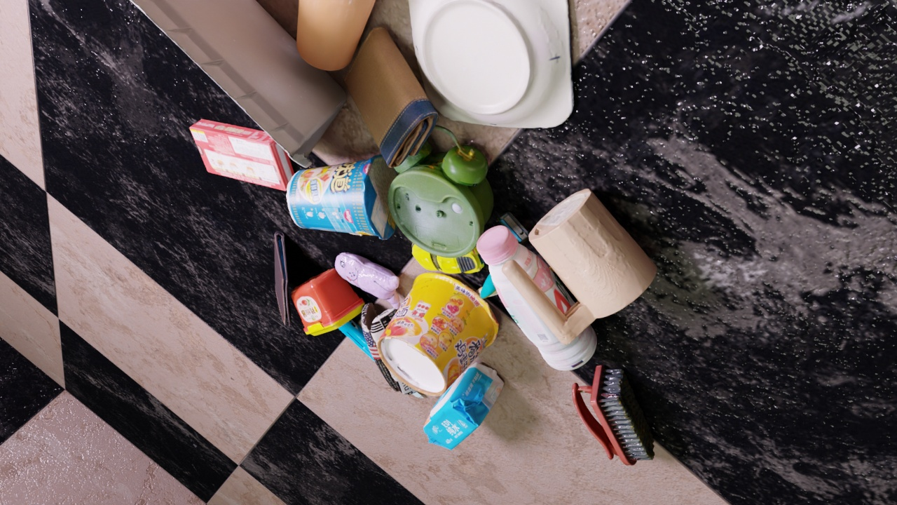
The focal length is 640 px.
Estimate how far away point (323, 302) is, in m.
0.930
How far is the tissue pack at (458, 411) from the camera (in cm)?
94.7
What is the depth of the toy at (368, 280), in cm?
90.5
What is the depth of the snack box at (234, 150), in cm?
88.2
